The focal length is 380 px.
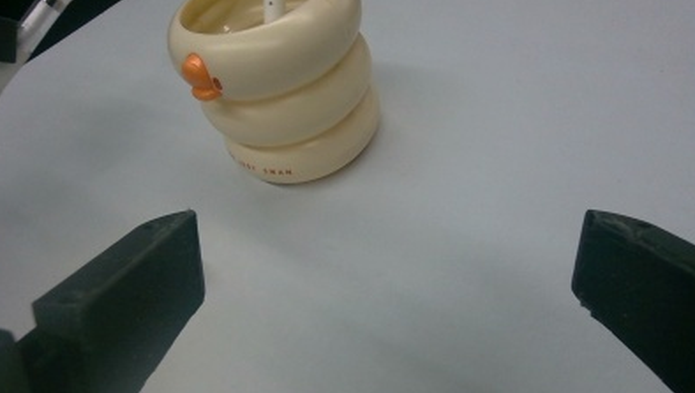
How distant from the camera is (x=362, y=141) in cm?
22.6

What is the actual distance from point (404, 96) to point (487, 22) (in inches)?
4.12

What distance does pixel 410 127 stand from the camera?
24.9 cm

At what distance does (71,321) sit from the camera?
0.056m

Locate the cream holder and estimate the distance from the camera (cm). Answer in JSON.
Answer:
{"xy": [277, 85], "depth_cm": 17.6}

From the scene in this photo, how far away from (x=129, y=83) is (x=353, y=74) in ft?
0.899

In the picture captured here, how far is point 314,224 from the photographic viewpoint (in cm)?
21.8

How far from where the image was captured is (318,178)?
239 millimetres

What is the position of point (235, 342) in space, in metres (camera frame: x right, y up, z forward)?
(-0.054, -0.071, 0.185)

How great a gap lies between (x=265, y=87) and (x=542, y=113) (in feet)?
0.546

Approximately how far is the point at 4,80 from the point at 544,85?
1.056ft

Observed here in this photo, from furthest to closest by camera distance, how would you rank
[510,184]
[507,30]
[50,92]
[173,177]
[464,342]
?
1. [50,92]
2. [507,30]
3. [173,177]
4. [510,184]
5. [464,342]

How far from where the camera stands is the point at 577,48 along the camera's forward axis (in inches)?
10.30

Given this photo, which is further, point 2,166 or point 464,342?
point 2,166

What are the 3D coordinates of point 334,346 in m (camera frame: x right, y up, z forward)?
(-0.006, -0.068, 0.174)

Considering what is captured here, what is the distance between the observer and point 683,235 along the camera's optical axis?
6.69 inches

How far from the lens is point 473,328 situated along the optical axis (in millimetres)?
165

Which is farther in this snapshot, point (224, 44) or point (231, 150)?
point (231, 150)
